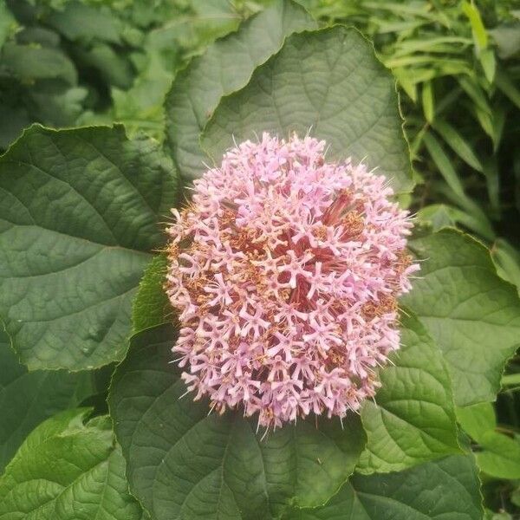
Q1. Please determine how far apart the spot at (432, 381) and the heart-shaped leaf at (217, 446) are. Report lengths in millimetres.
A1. 96 millimeters

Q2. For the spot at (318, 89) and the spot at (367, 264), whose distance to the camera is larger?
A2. the spot at (318, 89)

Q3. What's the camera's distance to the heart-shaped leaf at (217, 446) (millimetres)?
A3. 400 millimeters

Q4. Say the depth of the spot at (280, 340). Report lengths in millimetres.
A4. 363 millimeters

